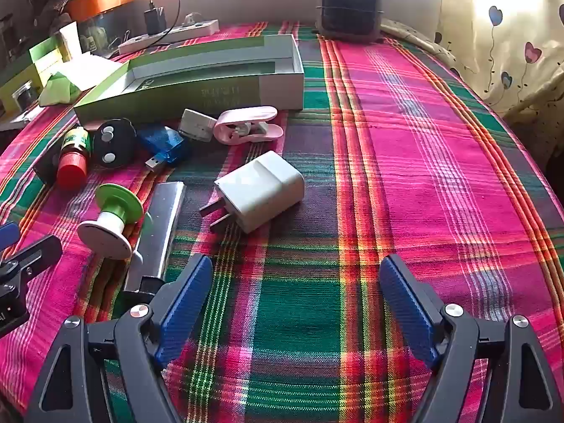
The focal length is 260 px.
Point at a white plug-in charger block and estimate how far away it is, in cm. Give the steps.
Pixel: (256, 191)
Opposite edges: (235, 169), (267, 220)
Size in pixels = √((267 - 235)² + (220 - 169)²) = 60 px
Real size ≈ 3.3 cm
Depth = focal length · real size / size in pixels = 260 · 3.3 / 60 = 14.3 cm
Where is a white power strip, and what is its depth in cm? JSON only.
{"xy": [203, 28], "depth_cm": 45.9}
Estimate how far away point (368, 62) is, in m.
0.325
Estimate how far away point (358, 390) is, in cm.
8.0
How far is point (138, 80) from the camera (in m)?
0.304
